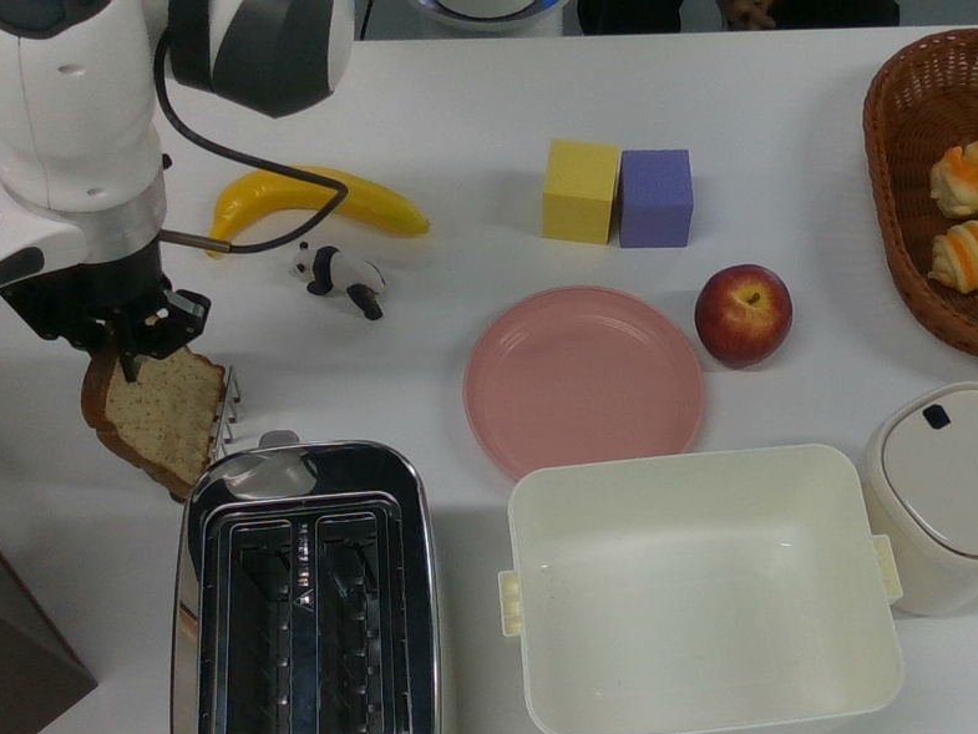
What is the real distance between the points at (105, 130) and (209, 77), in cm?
8.1
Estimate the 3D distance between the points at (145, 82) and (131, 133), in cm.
2.8
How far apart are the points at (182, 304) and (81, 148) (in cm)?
18.9
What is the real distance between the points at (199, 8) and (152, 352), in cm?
26.9
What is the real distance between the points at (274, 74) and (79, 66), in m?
0.112
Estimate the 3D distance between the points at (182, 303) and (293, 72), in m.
0.204
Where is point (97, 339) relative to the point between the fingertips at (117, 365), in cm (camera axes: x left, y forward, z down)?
0.0, -3.4, -1.6
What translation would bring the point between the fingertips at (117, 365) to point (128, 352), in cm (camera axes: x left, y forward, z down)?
-2.5, -4.1, -0.7
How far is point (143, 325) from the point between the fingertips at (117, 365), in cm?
5.4
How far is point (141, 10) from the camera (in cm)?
54.1
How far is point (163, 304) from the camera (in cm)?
73.1
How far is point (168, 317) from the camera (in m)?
0.750
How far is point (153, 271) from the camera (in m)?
0.703
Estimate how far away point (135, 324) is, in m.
0.750
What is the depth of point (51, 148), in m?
0.558
